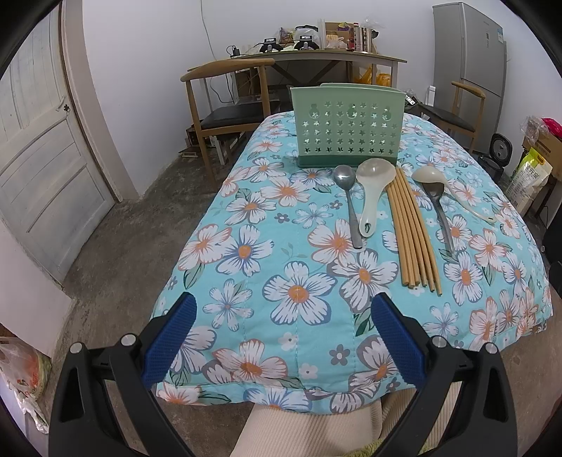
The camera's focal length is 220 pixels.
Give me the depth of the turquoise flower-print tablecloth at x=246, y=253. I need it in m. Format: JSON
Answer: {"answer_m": 0.230}
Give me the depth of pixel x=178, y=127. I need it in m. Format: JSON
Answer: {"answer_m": 1.566}
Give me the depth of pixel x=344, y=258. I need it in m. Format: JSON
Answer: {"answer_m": 0.216}
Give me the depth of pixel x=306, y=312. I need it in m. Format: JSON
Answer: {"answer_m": 0.182}
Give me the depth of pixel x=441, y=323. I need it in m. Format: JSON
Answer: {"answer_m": 0.149}
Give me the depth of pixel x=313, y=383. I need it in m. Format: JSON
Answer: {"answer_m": 0.153}
